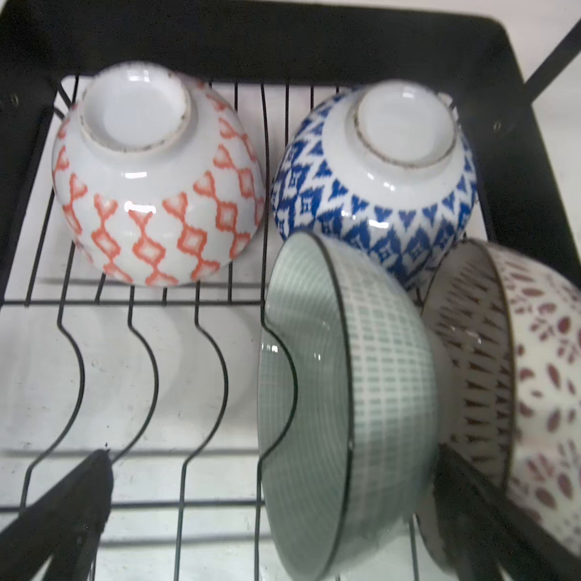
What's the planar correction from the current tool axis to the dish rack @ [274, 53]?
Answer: left by 0.002 m / up by 0.123 m
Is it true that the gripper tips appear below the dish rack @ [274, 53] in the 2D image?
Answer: yes
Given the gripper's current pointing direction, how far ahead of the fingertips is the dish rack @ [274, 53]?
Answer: 0.218 m
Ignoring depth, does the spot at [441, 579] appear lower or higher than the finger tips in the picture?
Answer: lower
